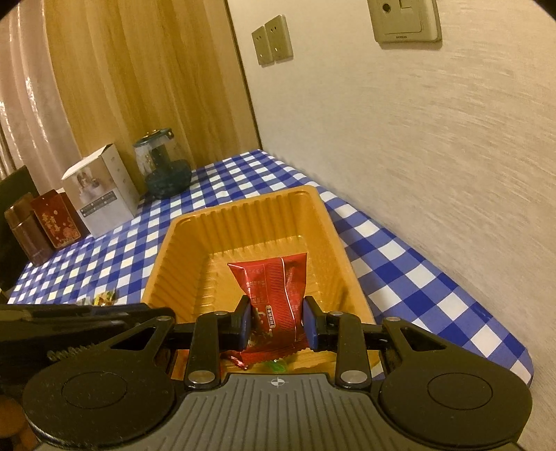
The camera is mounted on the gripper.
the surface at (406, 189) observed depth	28.0 cm
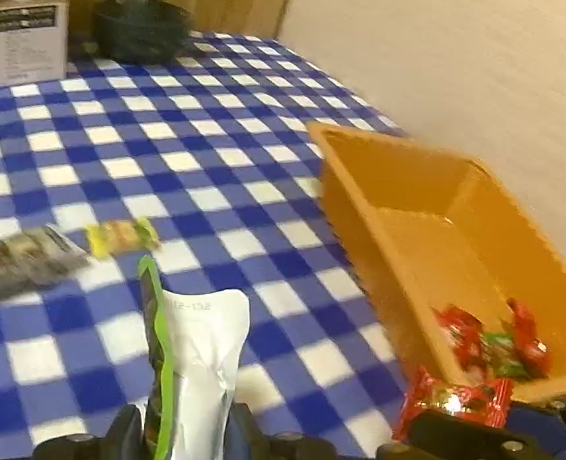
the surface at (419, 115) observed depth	62.9 cm
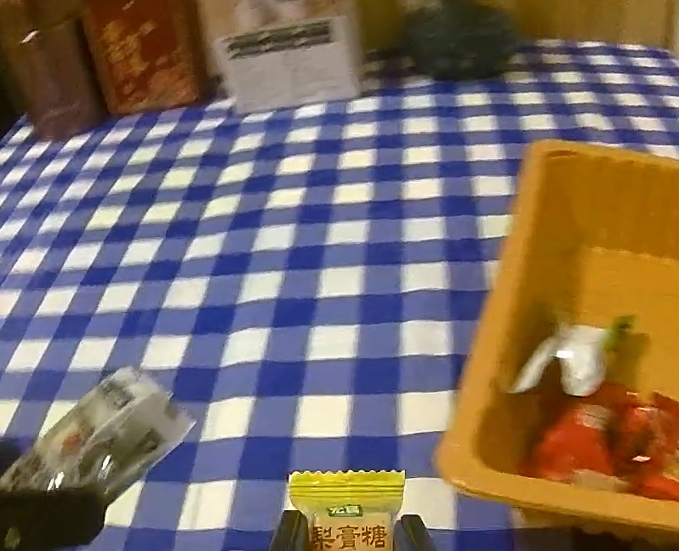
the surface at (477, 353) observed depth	26.8 cm
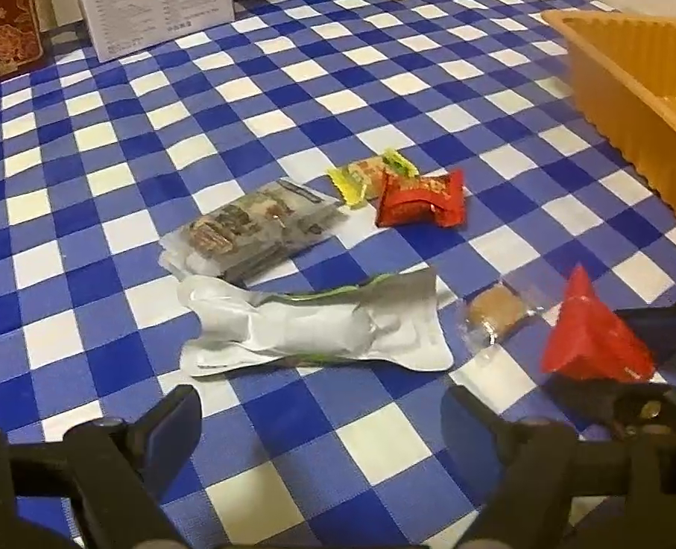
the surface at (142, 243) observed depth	28.1 cm
